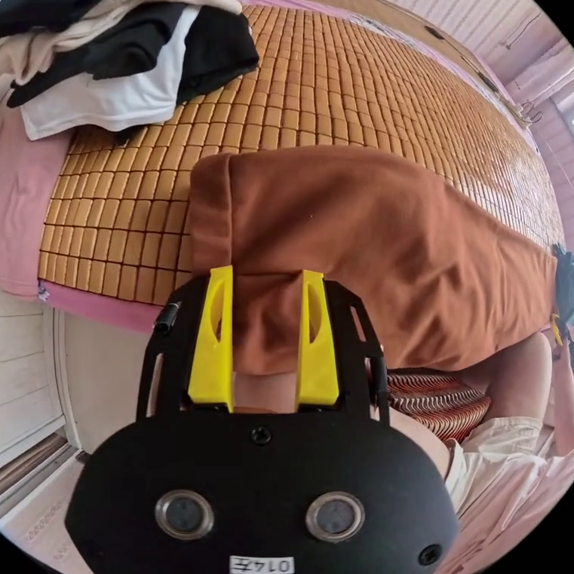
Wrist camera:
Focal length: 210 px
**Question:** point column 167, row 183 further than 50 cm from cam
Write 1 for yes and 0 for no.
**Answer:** 0

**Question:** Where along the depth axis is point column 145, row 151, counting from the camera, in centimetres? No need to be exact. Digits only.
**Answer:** 24

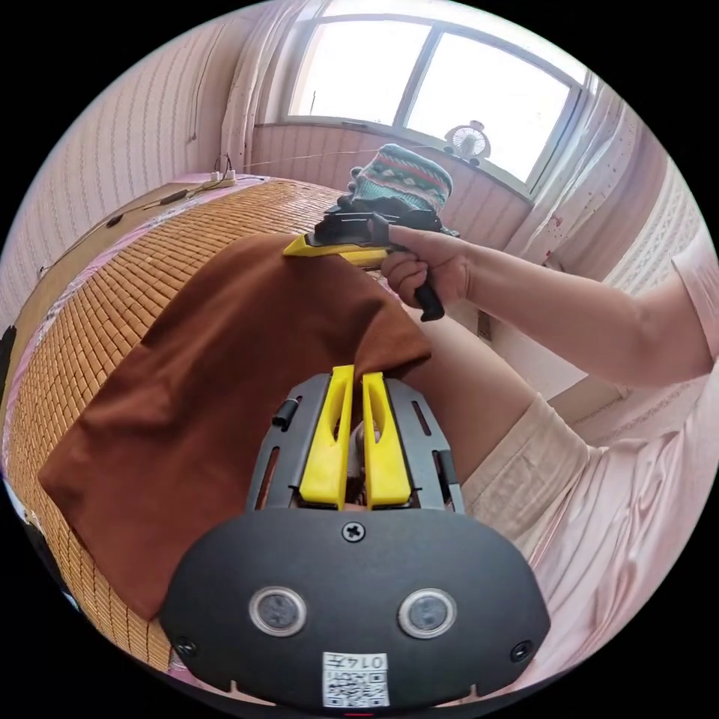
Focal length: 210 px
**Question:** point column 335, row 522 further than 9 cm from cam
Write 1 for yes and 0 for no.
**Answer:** 0

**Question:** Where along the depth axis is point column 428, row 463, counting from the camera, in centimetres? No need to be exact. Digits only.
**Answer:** 7

